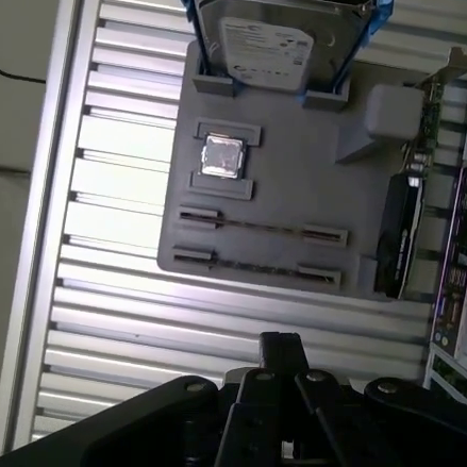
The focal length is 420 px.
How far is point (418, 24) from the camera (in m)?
0.376
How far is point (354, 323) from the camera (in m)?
0.379
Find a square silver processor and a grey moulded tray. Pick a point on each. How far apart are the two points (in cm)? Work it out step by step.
Square silver processor: at (222, 152), depth: about 35.8 cm
Grey moulded tray: at (290, 221), depth: about 37.0 cm
Gap in the image plane: about 8.3 cm
Depth gap = 37.0 - 35.8 = 1.2 cm
Distance = sqrt(gap in the image plane^2 + depth gap^2) = sqrt(8.3^2 + 1.2^2) = 8.4 cm
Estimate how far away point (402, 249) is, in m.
0.300
